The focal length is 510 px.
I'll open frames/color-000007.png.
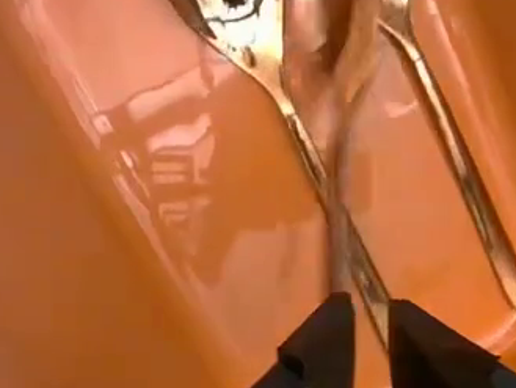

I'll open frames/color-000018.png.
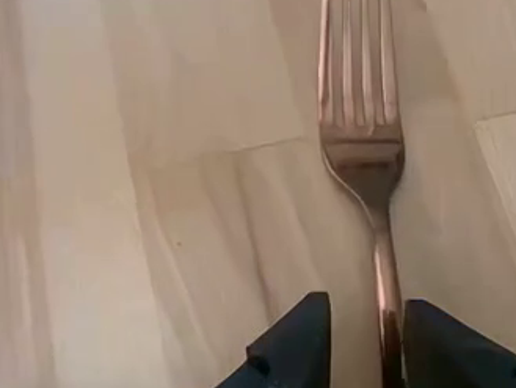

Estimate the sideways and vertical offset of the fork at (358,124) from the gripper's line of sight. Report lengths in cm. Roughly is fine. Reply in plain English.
The end effector points straight at the fork at (358,124) after shifting 0 cm left and 4 cm up.
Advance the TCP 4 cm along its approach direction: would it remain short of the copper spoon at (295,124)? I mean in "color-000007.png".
Yes.
